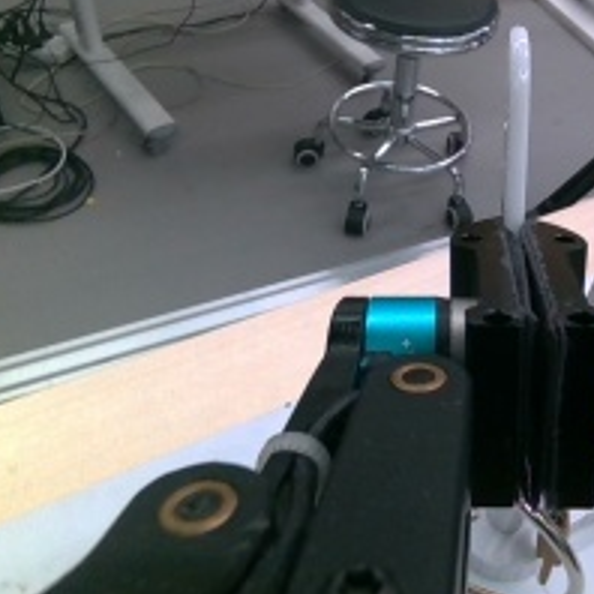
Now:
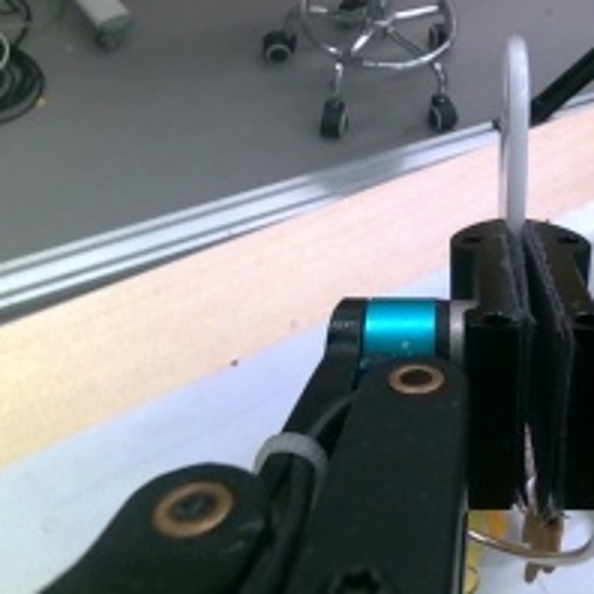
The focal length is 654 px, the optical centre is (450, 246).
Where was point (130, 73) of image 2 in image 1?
[172, 175]
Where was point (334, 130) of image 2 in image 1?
[357, 228]
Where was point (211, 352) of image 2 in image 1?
[266, 398]
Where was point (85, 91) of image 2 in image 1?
[130, 191]
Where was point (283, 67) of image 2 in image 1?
[311, 170]
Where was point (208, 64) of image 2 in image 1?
[243, 168]
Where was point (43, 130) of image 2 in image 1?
[90, 226]
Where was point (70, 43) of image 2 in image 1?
[120, 148]
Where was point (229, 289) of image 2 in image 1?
[281, 346]
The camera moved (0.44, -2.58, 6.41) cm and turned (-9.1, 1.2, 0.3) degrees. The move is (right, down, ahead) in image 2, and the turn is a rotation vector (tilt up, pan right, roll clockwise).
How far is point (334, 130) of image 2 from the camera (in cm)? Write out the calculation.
Same point in image 1: (357, 228)
Lens distortion: small
Without the rotation = (357, 228) rotated by (9.1, -1.2, -0.3) degrees = (341, 123)
Shift in x = 341 − 334 = 7 px, too small to triangulate
Depth ≈ 126.6 cm
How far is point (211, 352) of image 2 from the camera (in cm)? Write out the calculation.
Same point in image 1: (266, 398)
Lens distortion: small
Without the rotation = (266, 398) rotated by (9.1, -1.2, -0.3) degrees = (256, 293)
Shift in y = 293 − 352 = -59 px
Pixels from centre = 293 − 246 = 47 px
Depth = (focal length × move down − pixels from centre × move ahead) / shift = (654 × (-2.58) − 47 × 6.41) / (-59) = (-1687.32 − 301.27) / (-59) = -1988.59 / (-59) = 33.7 cm
